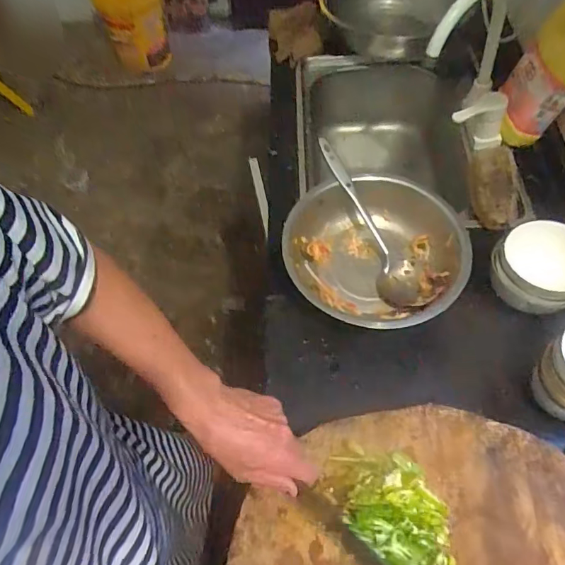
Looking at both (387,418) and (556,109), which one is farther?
(556,109)

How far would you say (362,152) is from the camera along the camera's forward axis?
126.0 centimetres

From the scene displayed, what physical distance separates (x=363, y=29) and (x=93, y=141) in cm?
66.8

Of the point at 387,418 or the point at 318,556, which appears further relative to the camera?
the point at 387,418

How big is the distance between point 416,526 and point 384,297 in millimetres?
343

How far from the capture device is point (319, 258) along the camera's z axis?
0.763 m

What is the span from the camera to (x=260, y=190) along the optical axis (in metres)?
0.921

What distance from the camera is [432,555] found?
0.465 metres

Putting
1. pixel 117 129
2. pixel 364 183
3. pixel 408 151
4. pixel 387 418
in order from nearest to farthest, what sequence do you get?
pixel 387 418, pixel 364 183, pixel 117 129, pixel 408 151

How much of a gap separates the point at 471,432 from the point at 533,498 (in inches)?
3.50

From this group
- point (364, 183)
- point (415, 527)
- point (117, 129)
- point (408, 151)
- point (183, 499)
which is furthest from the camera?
point (408, 151)

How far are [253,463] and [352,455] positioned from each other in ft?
0.524

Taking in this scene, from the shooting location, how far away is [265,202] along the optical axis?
36.92 inches

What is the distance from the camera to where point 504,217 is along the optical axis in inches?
29.18

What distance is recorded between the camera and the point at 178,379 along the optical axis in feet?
1.408

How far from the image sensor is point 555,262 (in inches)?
25.41

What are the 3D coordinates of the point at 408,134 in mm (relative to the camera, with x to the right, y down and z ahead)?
(329, -386, 1175)

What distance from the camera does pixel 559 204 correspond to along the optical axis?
100.1cm

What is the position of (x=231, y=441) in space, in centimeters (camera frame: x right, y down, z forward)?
(-4.8, 14.8, 41.9)

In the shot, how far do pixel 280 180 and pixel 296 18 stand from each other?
36.8 cm

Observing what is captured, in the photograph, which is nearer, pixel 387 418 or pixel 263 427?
pixel 263 427

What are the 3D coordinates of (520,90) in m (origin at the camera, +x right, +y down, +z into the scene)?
(0.468, -0.376, 0.883)

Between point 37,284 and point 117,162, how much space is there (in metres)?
0.807
